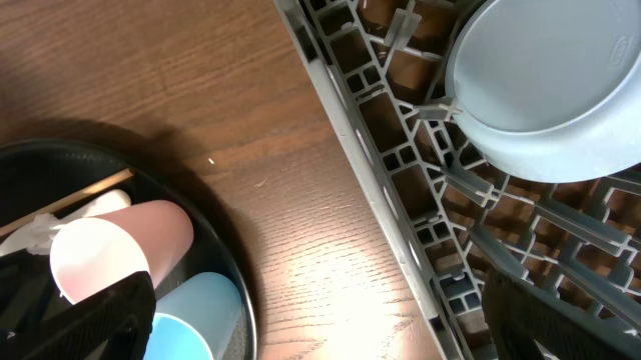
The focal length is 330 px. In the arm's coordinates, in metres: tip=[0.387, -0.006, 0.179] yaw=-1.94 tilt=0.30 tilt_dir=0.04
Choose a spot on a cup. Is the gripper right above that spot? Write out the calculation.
Cup: at (134, 239)
Where the gripper would land: (345, 185)
Gap right in the image ≈ -0.136 m
Gap up in the image ≈ -0.026 m
Image right, in the arm's axes = (cos(yaw), sin(yaw)) = (cos(-1.94), sin(-1.94)) = (-0.361, -0.933)
Image up, in the arm's axes = (-sin(yaw), cos(yaw)) = (0.933, -0.361)
Move = gap right * image right + gap up * image up = -0.136 * (-0.361, -0.933) + (-0.026) * (0.933, -0.361) = (0.025, 0.136) m
Target = tip + move = (0.387, -0.006) + (0.025, 0.136) = (0.412, 0.130) m
Distance to move = sqrt(0.025^2 + 0.136^2) = 0.138 m
Lined up (within 0.02 m)? 0.138 >= 0.02, so no
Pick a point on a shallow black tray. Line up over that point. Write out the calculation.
Shallow black tray: at (54, 166)
Where the gripper would land: (345, 185)
Gap right in the image ≈ -0.276 m
Gap up in the image ≈ 0.011 m
Image right, in the arm's axes = (cos(yaw), sin(yaw)) = (cos(-1.94), sin(-1.94)) = (-0.361, -0.933)
Image up, in the arm's axes = (-sin(yaw), cos(yaw)) = (0.933, -0.361)
Move = gap right * image right + gap up * image up = -0.276 * (-0.361, -0.933) + 0.011 * (0.933, -0.361) = (0.110, 0.254) m
Target = tip + move = (0.387, -0.006) + (0.110, 0.254) = (0.497, 0.248) m
Distance to move = sqrt(0.110^2 + 0.254^2) = 0.277 m
Already lined up (within 0.02 m)? 0.277 >= 0.02, so no
